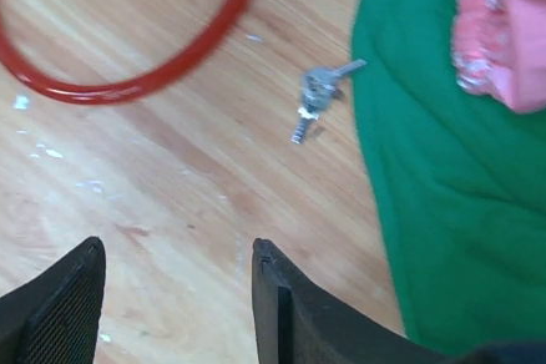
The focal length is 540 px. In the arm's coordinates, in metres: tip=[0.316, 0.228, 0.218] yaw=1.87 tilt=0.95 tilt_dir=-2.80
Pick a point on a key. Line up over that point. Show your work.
Key: pixel (318, 99)
Going straight down, the gripper lands at: (207, 235)
Gap right in the image ≈ 0.071 m
Gap up in the image ≈ 0.088 m
Image right, in the arm's axes = (cos(yaw), sin(yaw)) = (cos(1.87), sin(1.87)) = (-0.295, 0.956)
Image up, in the arm's axes = (-sin(yaw), cos(yaw)) = (-0.956, -0.295)
Move = gap right * image right + gap up * image up = 0.071 * (-0.295, 0.956) + 0.088 * (-0.956, -0.295) = (-0.105, 0.042) m
Target = tip + move = (0.316, 0.228) + (-0.105, 0.042) = (0.211, 0.270) m
Length of the move = sqrt((-0.105)^2 + 0.042^2) = 0.113 m
Lined up before the move (within 0.02 m)? 0.113 >= 0.02, so no
